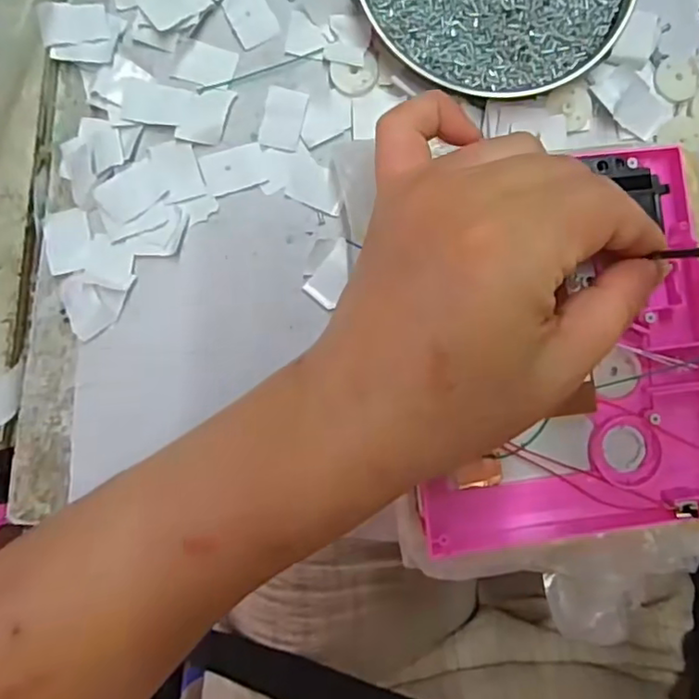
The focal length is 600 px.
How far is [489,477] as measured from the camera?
0.271 metres

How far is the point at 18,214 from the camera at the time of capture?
0.300m

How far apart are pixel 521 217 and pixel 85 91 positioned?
0.242 metres

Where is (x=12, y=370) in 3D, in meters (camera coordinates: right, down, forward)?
(-0.150, 0.005, 0.312)

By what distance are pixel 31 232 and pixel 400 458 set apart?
22.3 cm

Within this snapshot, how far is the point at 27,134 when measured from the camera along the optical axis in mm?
295

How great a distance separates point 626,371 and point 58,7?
31.6cm

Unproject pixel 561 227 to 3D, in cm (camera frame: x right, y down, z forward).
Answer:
(5.6, -3.2, 14.7)

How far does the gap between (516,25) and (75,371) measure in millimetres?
269

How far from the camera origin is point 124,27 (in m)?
0.289

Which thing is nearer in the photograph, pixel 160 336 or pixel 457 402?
pixel 457 402

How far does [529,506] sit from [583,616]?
0.179 feet

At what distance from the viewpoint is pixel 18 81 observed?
11.42 inches

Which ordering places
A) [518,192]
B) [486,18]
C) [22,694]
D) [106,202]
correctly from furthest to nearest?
[106,202] > [486,18] > [22,694] > [518,192]

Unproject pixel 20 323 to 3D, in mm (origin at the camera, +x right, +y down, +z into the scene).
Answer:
(-148, -17, 312)

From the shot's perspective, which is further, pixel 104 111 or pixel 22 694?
pixel 104 111

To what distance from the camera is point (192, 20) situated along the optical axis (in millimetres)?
280

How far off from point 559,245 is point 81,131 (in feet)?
0.808

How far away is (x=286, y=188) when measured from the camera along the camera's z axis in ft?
0.966

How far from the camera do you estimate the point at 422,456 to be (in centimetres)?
17.4

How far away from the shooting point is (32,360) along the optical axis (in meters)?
0.318

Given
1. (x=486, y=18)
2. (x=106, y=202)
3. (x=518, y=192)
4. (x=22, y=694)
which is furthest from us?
(x=106, y=202)

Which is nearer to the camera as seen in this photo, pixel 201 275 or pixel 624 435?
pixel 624 435
